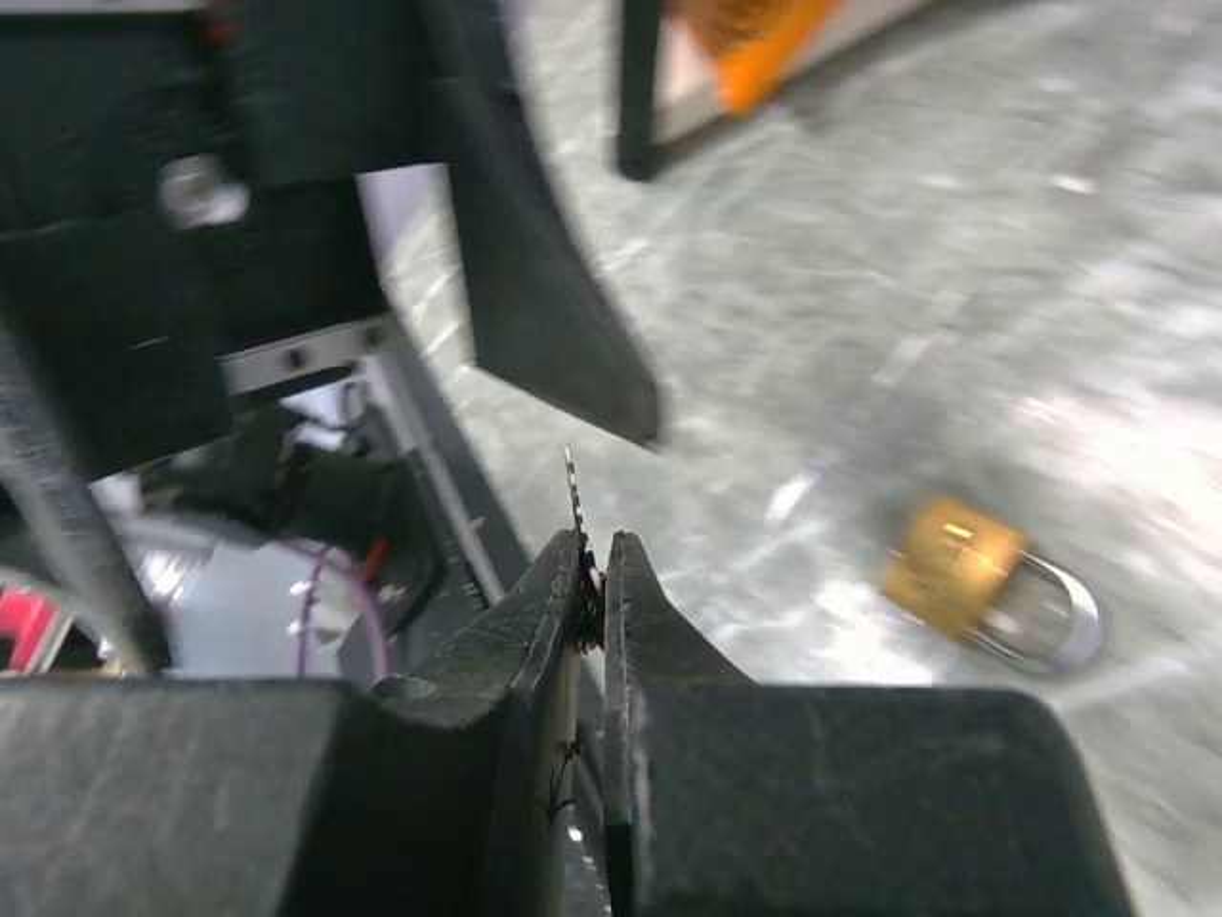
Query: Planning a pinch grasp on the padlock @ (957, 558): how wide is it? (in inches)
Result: The padlock @ (957, 558) has a width of 1.3 in.
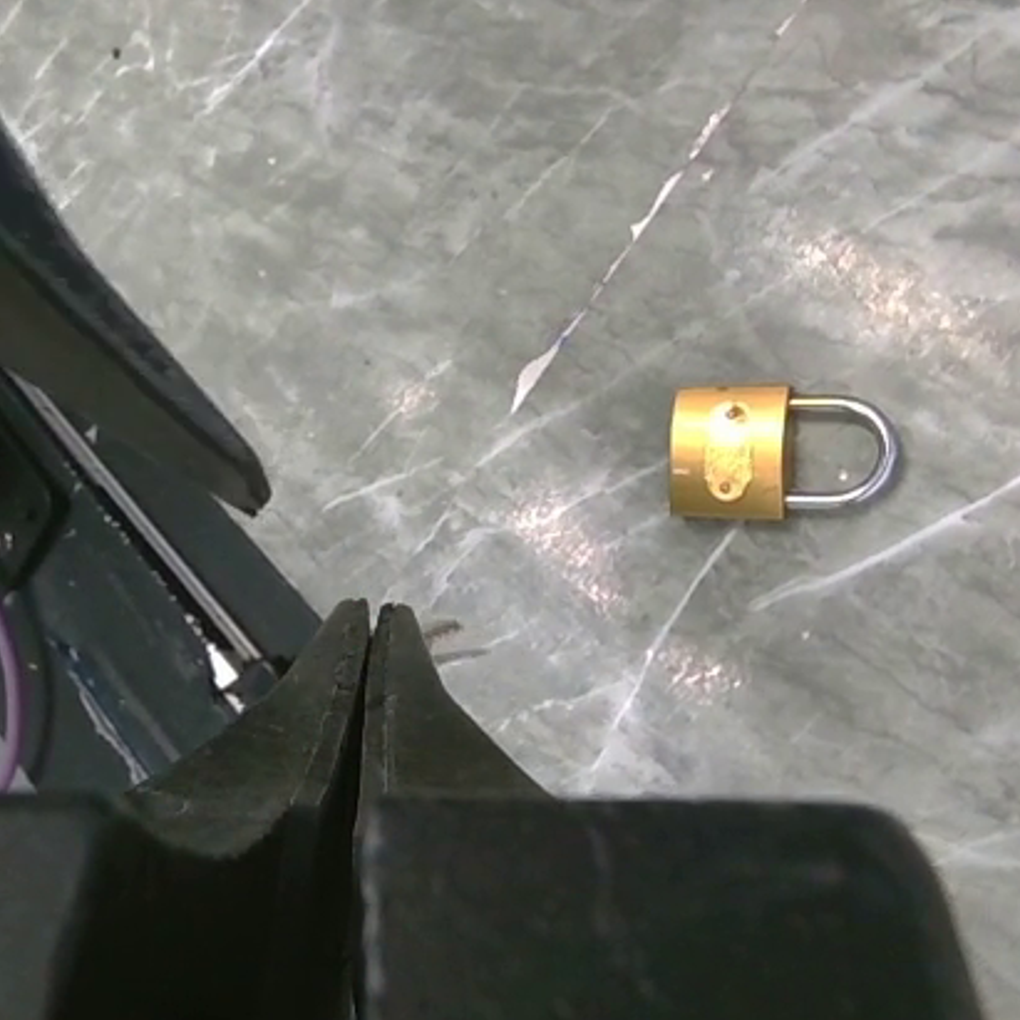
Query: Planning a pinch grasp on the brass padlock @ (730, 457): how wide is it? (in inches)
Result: The brass padlock @ (730, 457) has a width of 1.4 in.
